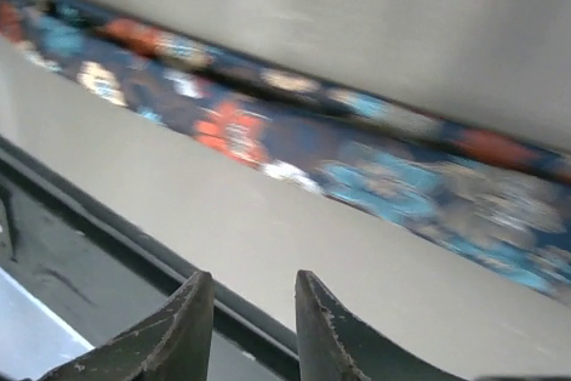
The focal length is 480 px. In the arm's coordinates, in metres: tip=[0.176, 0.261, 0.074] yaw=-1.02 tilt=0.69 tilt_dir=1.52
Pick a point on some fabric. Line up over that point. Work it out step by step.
Fabric: at (558, 222)
Going straight down, the gripper lands at: (344, 201)
Error right in the picture ~ 0.075 m
Error up in the picture ~ 0.022 m, ignoring height (the point only appears below the landing spot because of the viewpoint)
Picture right, in the arm's axes = (cos(yaw), sin(yaw)) = (cos(-1.02), sin(-1.02)) = (0.523, -0.852)
Picture up, in the arm's axes = (-sin(yaw), cos(yaw)) = (0.852, 0.523)
Move = error right * picture right + error up * picture up = 0.075 * (0.523, -0.852) + 0.022 * (0.852, 0.523) = (0.058, -0.052) m
Goal = tip + move = (0.176, 0.261) + (0.058, -0.052) = (0.234, 0.209) m
Distance to move = sqrt(0.058**2 + (-0.052)**2) = 0.078 m
Lined up before moving (within 0.02 m)? 0.078 >= 0.02, so no
